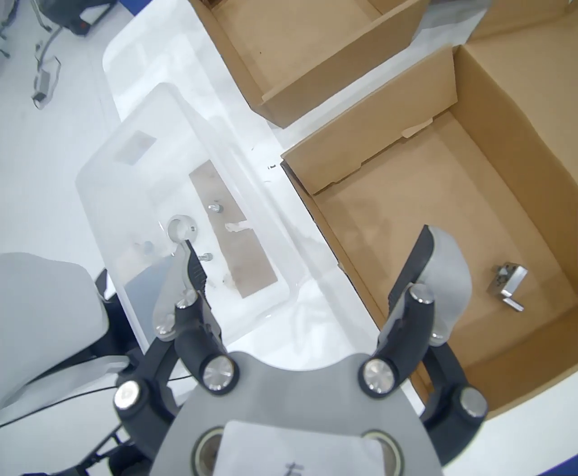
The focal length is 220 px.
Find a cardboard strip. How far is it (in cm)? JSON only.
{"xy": [243, 257], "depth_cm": 31.4}
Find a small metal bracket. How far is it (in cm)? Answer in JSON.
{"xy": [508, 281], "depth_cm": 21.4}
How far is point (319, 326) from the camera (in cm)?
28.3
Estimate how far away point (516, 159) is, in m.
0.213
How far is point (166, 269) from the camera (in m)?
0.327
